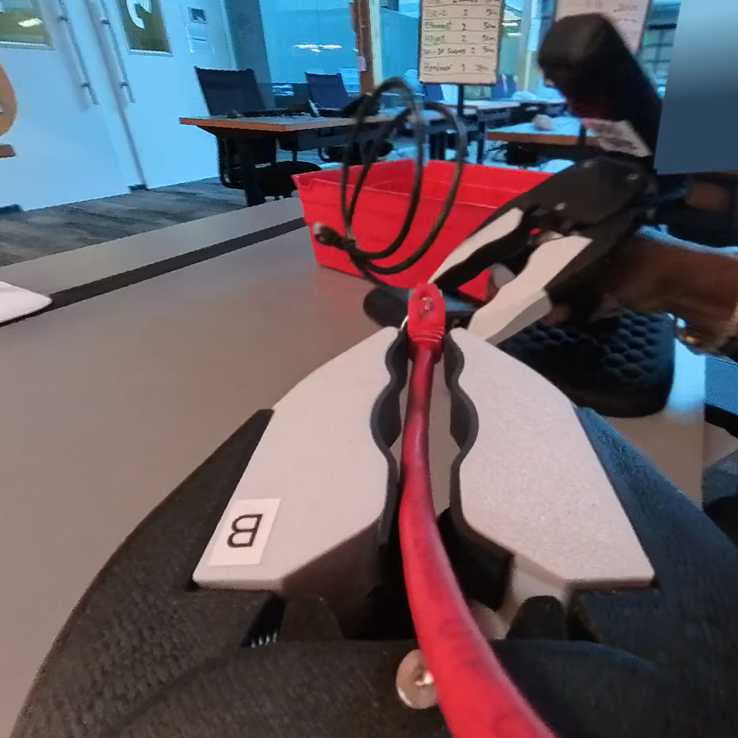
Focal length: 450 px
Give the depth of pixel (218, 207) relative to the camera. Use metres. 4.176
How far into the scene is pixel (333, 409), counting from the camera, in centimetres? 9.6
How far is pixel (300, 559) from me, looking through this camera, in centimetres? 6.8
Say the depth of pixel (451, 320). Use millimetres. 249
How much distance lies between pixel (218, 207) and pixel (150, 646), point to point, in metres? 4.535
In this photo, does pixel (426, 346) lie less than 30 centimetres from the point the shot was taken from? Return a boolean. true
